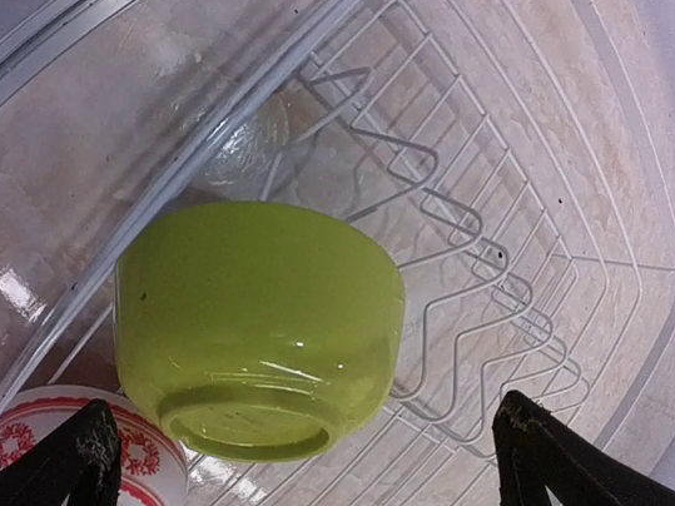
lateral gap from the fingertips to the rack @ (x=377, y=79): 44 mm right.
the rack @ (x=377, y=79) ahead of fingertips along the tool axis: 186 mm.
fingertips → the green bowl @ (x=261, y=311): 33 mm.
